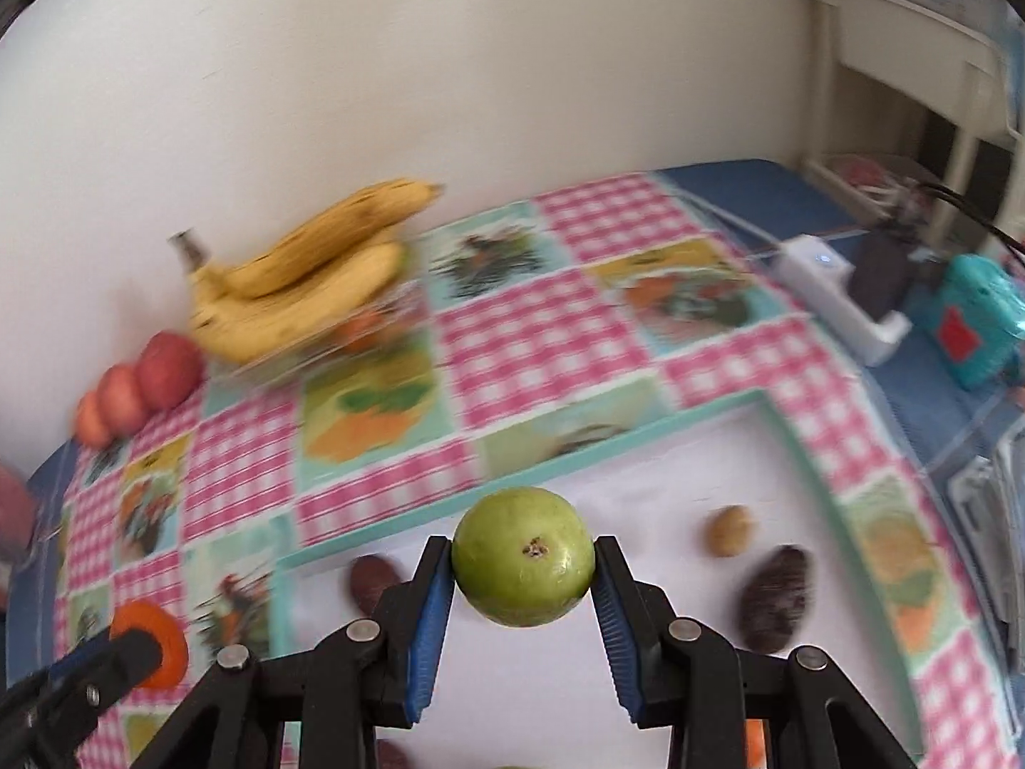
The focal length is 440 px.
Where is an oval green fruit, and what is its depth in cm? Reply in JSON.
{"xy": [521, 546], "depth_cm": 9.6}
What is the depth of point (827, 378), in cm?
23.4
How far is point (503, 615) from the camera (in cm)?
10.2
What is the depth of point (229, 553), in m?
0.251
